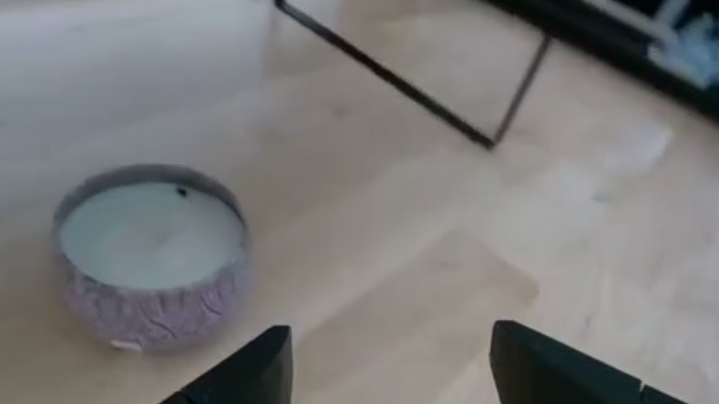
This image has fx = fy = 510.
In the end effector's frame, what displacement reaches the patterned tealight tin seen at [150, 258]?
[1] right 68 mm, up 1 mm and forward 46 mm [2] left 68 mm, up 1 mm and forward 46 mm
2
